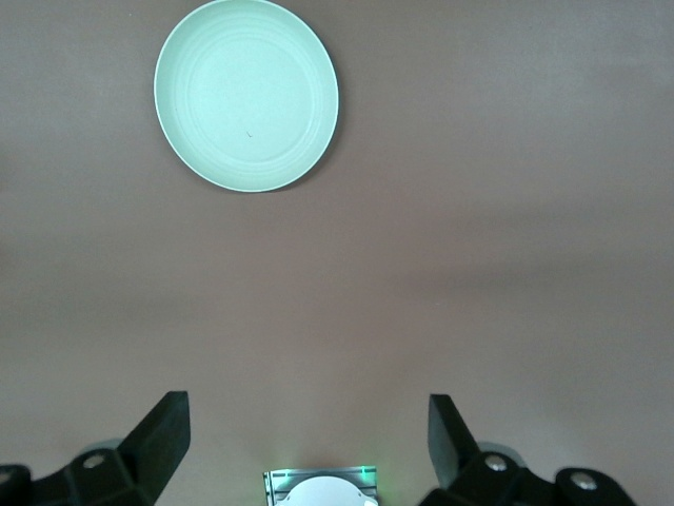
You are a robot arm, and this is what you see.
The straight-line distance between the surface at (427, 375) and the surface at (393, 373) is 2.1 inches.
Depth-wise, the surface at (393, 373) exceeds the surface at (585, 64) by 5.2 inches.
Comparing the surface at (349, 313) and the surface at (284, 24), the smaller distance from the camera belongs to the surface at (284, 24).
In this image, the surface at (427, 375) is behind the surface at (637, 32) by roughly 5.7 inches.
